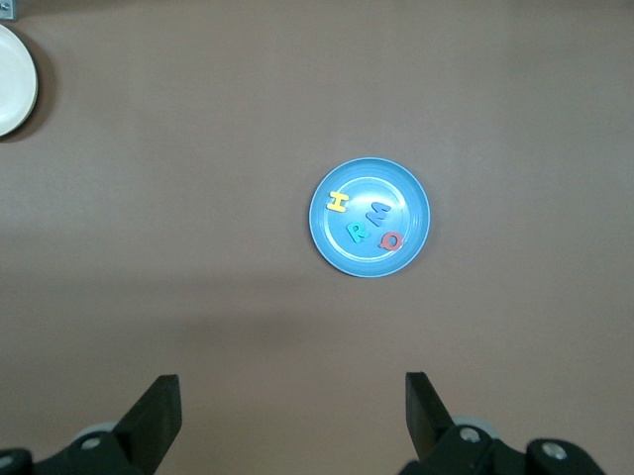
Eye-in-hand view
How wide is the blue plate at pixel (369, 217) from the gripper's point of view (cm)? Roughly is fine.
20 cm.
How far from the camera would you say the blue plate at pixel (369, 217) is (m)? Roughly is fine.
0.65 m.
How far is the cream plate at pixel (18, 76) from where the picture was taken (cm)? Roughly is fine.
64 cm.
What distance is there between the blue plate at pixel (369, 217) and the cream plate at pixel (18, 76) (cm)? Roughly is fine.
64 cm.
